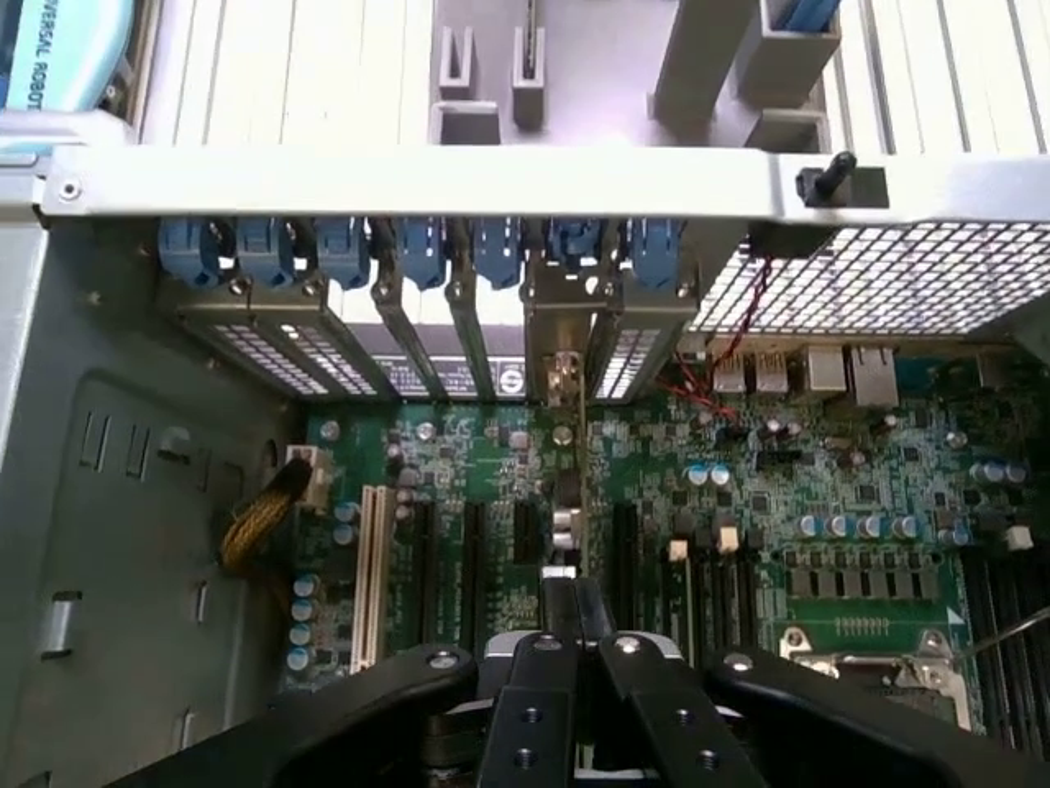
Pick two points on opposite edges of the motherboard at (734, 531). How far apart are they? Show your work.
Physical size ~ 28.1 cm
Edges: (318, 506), (1025, 549)
Apparent size = sqrt((1025 - 318)**2 + (549 - 506)**2) = 708 px
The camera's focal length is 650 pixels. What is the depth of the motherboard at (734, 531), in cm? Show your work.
Distance from the camera = focal length * physical size / apparent size = 650 * 28.1 / 708 = 25.8 cm
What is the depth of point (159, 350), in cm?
18.1
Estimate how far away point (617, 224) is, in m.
0.171
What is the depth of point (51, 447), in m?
0.141
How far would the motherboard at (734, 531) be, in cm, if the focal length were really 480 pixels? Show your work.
Distance from the camera = focal length * physical size / apparent size = 480 * 28.1 / 708 = 19.1 cm
